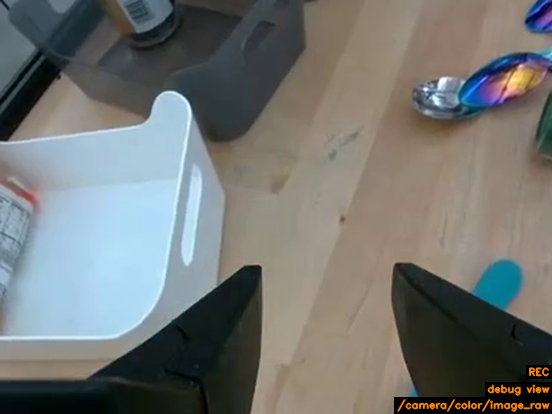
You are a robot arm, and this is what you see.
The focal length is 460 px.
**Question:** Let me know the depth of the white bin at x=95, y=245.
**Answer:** About 31cm

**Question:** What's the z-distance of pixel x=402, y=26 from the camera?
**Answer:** About 35cm

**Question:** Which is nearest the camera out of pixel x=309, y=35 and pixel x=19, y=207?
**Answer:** Pixel x=19, y=207

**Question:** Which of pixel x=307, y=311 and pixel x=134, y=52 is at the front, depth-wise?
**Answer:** Pixel x=307, y=311

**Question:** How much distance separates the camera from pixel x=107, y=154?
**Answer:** About 30cm

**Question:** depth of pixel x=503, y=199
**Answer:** About 26cm

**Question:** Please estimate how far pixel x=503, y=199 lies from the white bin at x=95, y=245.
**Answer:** About 26cm

